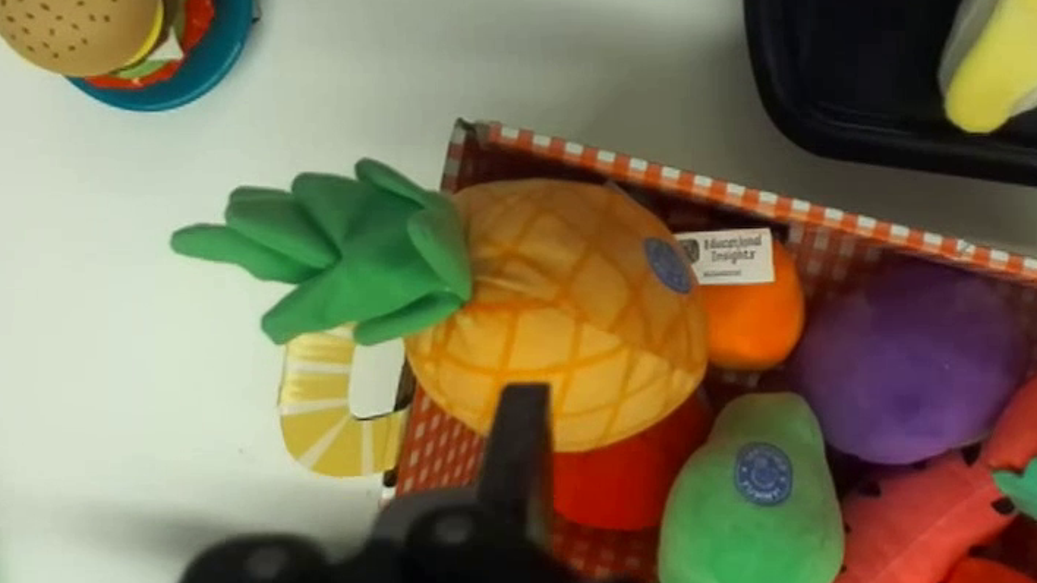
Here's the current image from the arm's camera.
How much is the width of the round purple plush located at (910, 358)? 0.084 m
